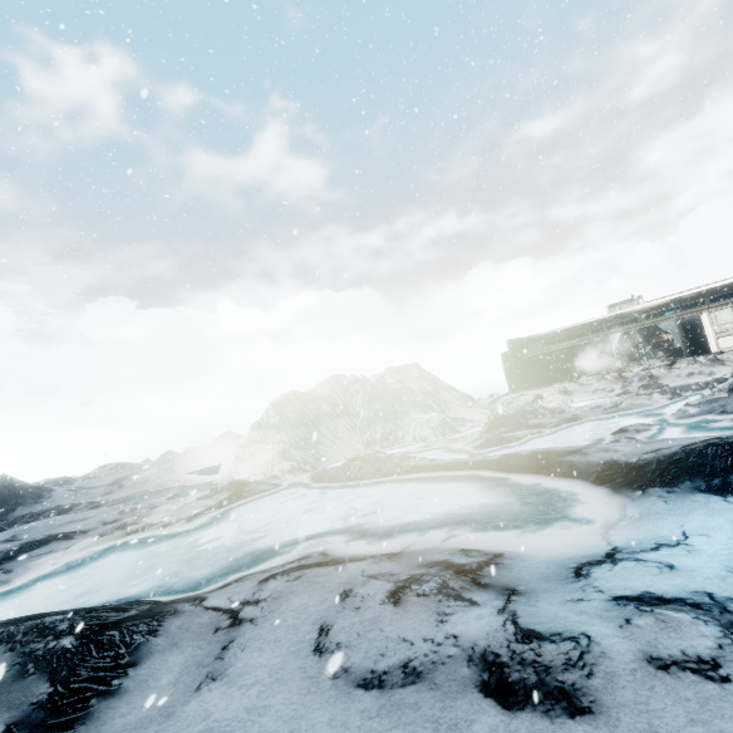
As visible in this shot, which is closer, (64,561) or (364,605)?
(364,605)

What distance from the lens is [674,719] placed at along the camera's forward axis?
9.40 ft

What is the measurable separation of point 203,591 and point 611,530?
775 centimetres

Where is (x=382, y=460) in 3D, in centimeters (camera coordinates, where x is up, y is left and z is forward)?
(-407, -64, 1705)

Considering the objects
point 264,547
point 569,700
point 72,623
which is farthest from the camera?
point 264,547

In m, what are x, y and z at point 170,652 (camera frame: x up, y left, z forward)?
(-4.21, 2.89, 5.68)

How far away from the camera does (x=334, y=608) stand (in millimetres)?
5604

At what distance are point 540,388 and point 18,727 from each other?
34.8 metres

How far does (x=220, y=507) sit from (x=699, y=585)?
16.3 m

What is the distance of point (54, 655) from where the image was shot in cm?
523

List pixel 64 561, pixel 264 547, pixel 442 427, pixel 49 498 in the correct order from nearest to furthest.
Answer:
pixel 264 547 → pixel 64 561 → pixel 442 427 → pixel 49 498

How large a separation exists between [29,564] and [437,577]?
16142mm

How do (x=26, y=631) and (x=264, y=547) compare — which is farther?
(x=264, y=547)

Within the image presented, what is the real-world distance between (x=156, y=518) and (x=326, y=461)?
400 inches

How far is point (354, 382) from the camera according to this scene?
3392cm

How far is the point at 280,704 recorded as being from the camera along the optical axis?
4020 millimetres

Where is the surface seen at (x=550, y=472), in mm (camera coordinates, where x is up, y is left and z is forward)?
(-2918, -4941, 10930)

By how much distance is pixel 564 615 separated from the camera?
422 cm

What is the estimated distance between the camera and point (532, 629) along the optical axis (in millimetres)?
4053

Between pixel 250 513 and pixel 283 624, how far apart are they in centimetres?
1077

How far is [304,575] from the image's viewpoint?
6890 millimetres

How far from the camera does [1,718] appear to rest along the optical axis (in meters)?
4.32
